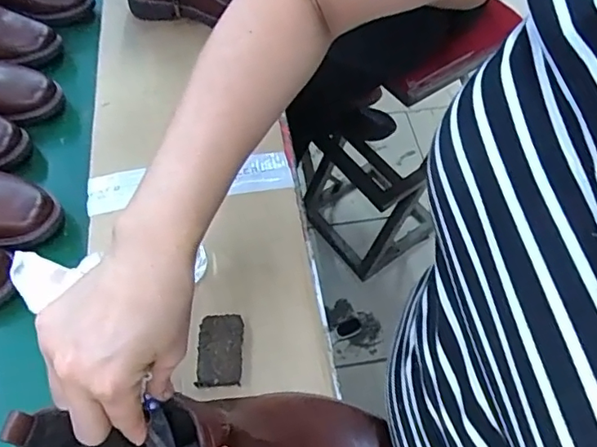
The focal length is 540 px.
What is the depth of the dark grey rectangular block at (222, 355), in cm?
54.0
